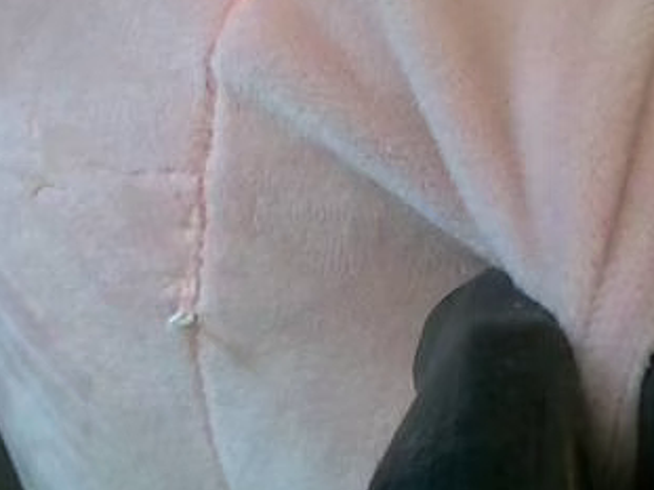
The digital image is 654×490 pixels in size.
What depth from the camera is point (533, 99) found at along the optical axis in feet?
0.266

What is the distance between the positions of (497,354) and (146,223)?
0.208ft

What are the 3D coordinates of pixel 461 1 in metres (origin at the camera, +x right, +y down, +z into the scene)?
(0.015, -0.027, 0.090)

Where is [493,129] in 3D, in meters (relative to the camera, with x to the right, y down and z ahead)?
(0.016, -0.012, 0.081)

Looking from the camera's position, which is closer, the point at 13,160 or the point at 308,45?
the point at 308,45

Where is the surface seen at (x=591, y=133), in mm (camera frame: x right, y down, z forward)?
(25, -11, 76)

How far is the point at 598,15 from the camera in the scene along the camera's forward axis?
0.276 feet

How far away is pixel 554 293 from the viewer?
72mm

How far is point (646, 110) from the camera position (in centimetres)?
7.7

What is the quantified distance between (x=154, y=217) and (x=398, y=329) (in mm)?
37

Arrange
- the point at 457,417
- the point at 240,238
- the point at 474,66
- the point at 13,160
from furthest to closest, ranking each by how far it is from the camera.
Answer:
1. the point at 13,160
2. the point at 240,238
3. the point at 474,66
4. the point at 457,417

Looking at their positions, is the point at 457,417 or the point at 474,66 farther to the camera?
the point at 474,66

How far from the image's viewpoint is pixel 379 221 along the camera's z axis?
0.099 meters

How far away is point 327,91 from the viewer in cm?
9.4

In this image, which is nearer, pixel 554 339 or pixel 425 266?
pixel 554 339

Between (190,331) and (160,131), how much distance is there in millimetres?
27

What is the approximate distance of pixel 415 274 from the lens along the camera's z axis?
3.85 inches

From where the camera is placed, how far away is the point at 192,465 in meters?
0.128

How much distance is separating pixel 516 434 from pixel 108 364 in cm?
8.4

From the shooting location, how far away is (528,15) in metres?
0.087

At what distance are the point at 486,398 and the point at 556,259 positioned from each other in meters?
0.016

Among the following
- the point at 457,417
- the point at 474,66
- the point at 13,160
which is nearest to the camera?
the point at 457,417

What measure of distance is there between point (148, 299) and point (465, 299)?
0.188ft
